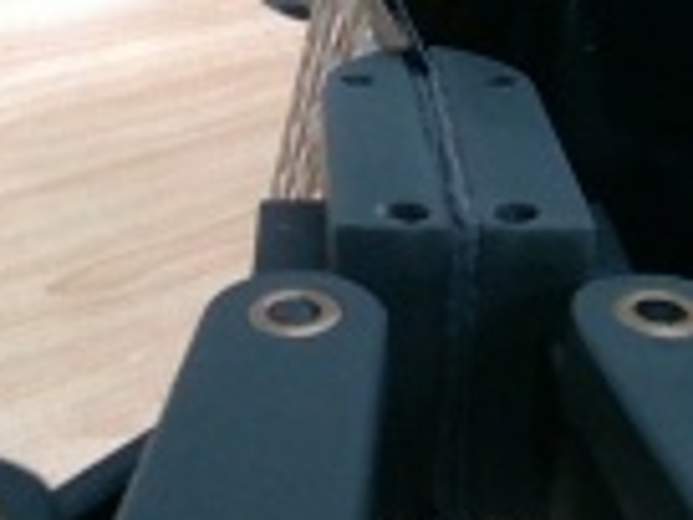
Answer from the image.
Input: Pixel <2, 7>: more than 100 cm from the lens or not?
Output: No.
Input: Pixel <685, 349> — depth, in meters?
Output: About 0.076 m.
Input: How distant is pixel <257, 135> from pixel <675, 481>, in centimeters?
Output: Just about 42.8 cm.
